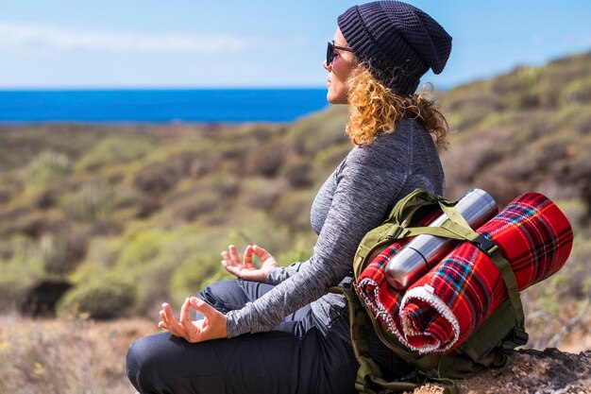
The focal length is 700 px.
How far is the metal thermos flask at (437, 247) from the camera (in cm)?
195.4
